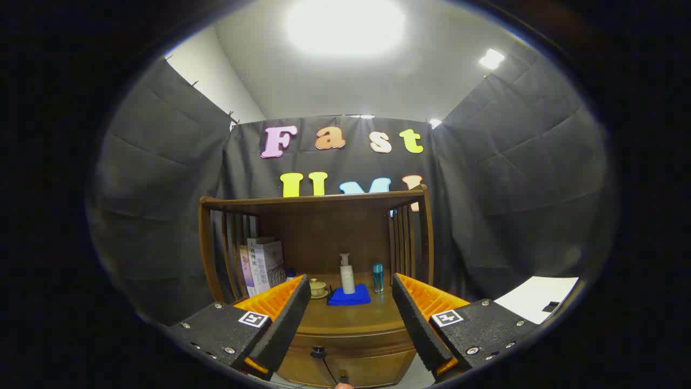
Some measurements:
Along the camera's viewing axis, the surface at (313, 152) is 132.6 cm out.
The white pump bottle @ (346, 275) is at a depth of 56.8 cm.
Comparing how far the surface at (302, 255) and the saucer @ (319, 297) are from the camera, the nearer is the saucer @ (319, 297).
